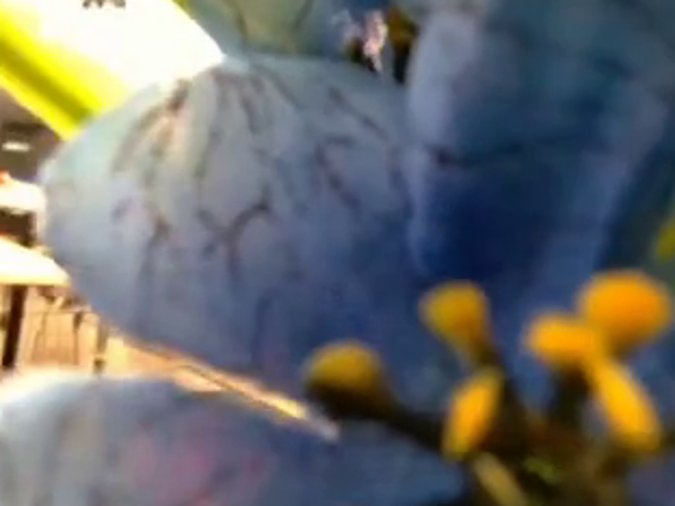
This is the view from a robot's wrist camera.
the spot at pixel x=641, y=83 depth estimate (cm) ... 6.2
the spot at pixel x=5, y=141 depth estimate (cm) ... 310.0
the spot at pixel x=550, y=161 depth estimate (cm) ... 6.5
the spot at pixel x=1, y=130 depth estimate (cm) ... 307.9
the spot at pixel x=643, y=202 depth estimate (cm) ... 6.5
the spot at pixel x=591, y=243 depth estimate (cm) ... 6.7
